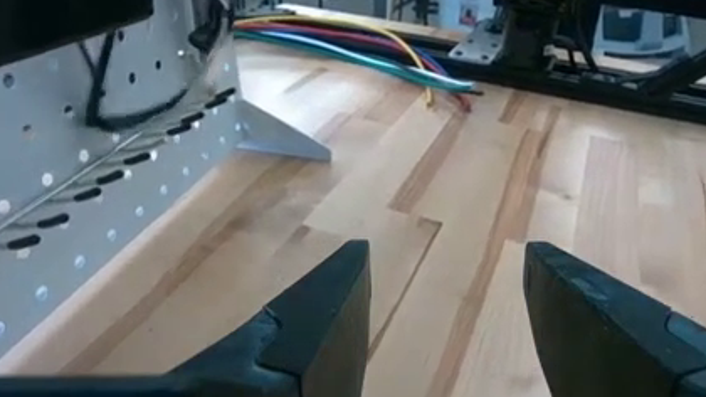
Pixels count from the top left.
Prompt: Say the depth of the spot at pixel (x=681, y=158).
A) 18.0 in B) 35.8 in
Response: A) 18.0 in

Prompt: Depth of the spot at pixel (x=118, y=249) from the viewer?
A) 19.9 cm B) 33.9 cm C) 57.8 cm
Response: B) 33.9 cm

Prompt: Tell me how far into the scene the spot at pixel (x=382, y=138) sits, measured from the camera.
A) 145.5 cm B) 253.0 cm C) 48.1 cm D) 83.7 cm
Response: C) 48.1 cm

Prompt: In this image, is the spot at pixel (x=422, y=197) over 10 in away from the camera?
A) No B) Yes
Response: B) Yes

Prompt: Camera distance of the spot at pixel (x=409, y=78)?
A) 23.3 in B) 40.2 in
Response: A) 23.3 in

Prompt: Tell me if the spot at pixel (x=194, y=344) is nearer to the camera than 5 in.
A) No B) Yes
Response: A) No

